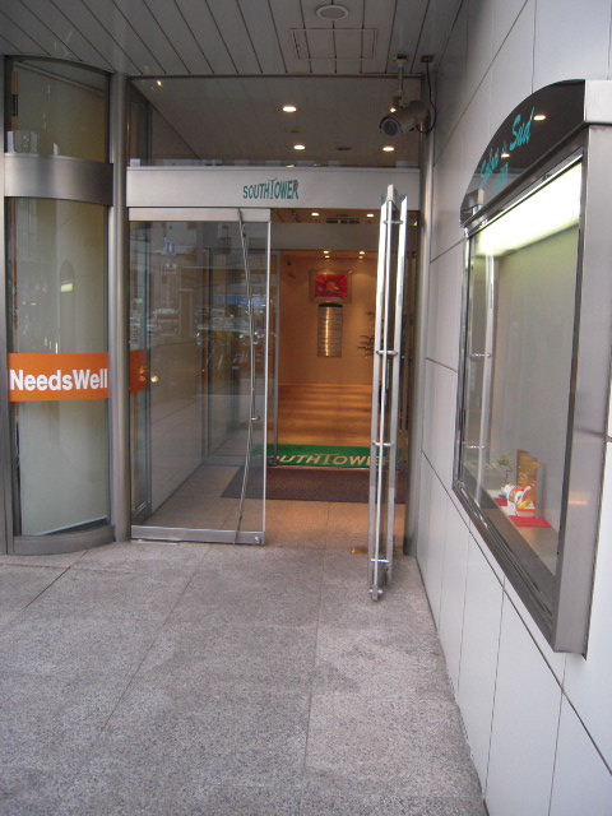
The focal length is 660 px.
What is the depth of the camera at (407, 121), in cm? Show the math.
Edge pixels: (379, 125), (429, 111)
Physical span ≈ 30.2 cm
Span in the image = sqrt((429 - 379)^2 + (125 - 111)^2) = 52 px
Depth = focal length * physical span / span in the image = 660 * 30.2 / 52 = 383.3 cm
